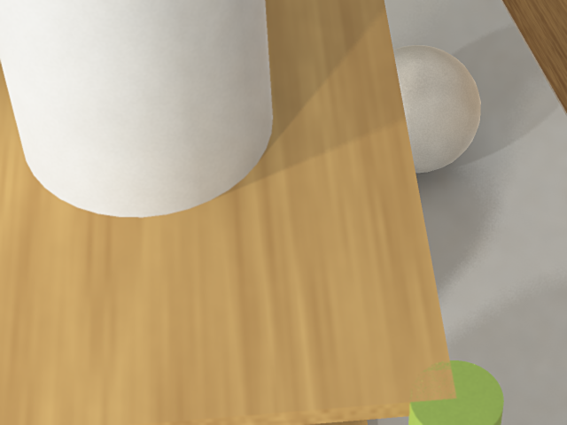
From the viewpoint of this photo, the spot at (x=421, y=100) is 70.5cm away.
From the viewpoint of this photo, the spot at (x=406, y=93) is 70.7cm away.
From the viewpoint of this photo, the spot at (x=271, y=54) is 39.6cm away.
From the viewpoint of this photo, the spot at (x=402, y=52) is 72.2cm away.
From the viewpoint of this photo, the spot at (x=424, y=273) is 34.0cm away.
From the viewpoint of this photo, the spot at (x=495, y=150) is 76.3cm away.
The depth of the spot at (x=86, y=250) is 35.0cm.
